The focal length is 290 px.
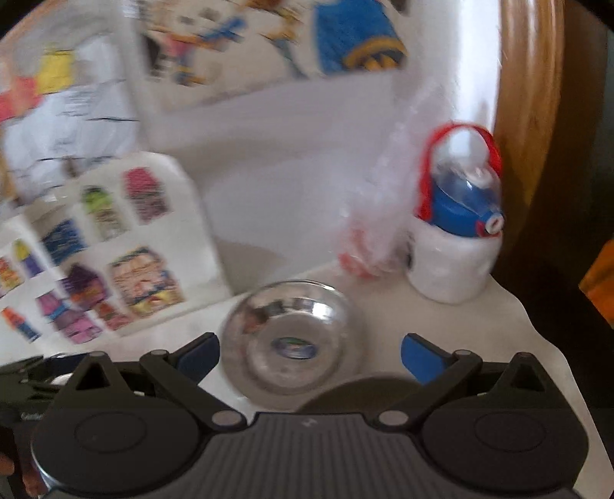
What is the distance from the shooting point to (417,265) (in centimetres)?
30.2

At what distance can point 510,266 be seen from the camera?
0.326 meters

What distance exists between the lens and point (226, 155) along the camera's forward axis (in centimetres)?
25.1

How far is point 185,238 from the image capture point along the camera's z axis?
11.49 inches

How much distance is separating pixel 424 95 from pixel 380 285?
8.87 inches

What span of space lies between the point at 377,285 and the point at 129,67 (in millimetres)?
356

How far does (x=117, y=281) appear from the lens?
0.285 metres

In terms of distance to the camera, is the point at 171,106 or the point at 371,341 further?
the point at 371,341

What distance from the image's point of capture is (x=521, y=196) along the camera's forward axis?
0.847 feet

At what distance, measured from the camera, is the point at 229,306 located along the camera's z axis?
0.356 meters

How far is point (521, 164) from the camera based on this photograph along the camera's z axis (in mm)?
237

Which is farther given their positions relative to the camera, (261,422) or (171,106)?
(171,106)

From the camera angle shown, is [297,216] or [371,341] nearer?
[371,341]

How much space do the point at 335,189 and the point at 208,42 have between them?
213mm

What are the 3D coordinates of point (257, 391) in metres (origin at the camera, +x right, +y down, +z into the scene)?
(-0.056, 0.129, 0.272)

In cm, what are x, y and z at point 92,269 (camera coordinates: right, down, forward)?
(-25.6, 0.3, 26.0)

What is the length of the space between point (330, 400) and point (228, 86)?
0.908 feet

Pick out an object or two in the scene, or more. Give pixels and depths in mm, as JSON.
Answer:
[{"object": "dark round dish", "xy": [357, 392], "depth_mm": 204}, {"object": "small steel plate", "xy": [292, 338], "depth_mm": 315}]
